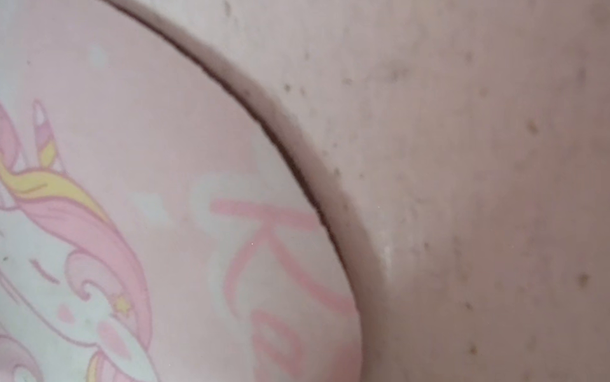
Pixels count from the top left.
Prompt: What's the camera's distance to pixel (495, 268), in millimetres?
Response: Looks like 69 mm.

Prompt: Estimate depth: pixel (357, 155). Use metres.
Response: It's 0.07 m away.

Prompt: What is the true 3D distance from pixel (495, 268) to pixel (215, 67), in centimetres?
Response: I get 6 cm.

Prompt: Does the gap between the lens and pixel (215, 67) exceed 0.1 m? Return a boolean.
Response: False

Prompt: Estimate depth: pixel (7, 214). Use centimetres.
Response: Estimated at 11 cm.

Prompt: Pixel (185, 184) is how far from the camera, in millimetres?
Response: The camera is 82 mm from pixel (185, 184).

